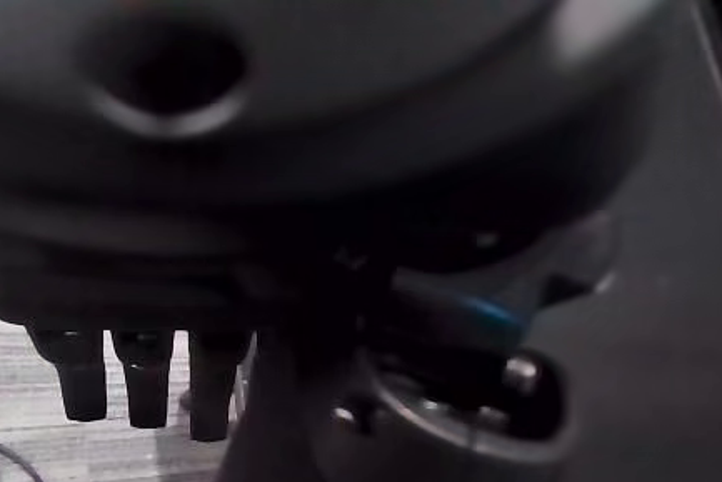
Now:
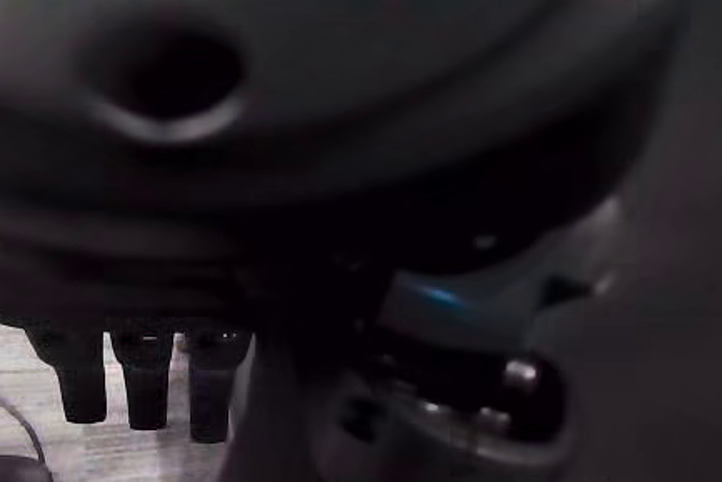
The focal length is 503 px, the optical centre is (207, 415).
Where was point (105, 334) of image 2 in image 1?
on the gripper
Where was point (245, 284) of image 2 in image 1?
on the gripper
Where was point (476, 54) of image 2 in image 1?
on the gripper
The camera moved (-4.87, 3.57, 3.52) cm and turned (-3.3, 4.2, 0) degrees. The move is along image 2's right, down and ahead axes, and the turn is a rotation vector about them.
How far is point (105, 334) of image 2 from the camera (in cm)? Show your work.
In image 1: it moves with the camera, so can't triangulate
Estimated depth: about 6.2 cm
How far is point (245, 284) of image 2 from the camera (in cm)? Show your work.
In image 1: it moves with the camera, so can't triangulate
Estimated depth: about 6.2 cm
